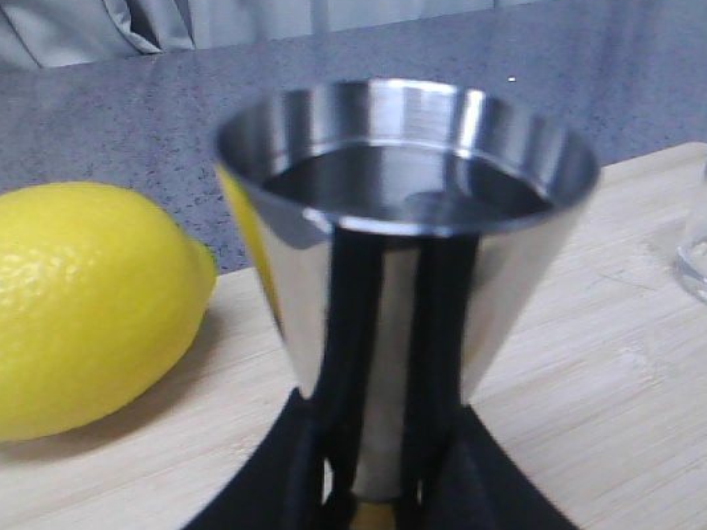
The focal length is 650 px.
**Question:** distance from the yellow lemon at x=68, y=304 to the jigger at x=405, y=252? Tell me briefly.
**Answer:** ~0.12 m

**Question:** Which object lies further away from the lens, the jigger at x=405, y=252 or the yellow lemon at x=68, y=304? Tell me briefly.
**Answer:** The yellow lemon is more distant.

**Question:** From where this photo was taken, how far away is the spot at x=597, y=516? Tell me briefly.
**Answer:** Estimated at 0.17 m.

